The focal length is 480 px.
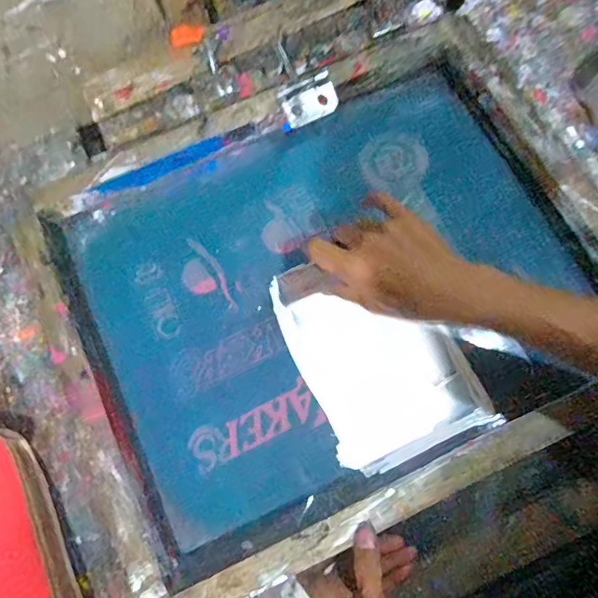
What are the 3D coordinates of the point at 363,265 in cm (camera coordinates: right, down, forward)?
(5.3, -2.6, 39.4)

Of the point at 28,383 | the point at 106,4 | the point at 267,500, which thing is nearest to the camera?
the point at 267,500

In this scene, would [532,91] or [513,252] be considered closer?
[513,252]

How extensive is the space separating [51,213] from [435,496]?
47.9 centimetres

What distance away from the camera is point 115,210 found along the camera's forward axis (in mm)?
547

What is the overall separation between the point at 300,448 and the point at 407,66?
43.5cm

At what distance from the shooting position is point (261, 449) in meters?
0.463

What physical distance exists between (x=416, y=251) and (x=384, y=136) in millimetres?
218

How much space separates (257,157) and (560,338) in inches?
14.45

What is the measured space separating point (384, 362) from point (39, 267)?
0.362m

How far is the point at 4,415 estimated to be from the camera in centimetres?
49.4

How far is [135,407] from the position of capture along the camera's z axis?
0.477 metres

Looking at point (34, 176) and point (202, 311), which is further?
point (34, 176)

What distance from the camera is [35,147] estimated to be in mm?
592

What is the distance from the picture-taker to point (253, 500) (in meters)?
0.449

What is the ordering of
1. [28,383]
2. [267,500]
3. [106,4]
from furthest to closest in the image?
[106,4]
[28,383]
[267,500]

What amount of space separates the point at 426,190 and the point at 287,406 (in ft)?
0.932

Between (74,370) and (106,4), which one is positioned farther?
(106,4)

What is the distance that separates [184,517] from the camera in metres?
0.442

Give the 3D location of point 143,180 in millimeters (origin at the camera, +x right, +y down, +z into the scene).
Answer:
(-172, -131, 547)

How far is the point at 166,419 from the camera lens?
0.476m

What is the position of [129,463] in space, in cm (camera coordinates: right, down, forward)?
(-15.5, 15.1, 44.4)

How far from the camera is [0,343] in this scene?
1.685 feet
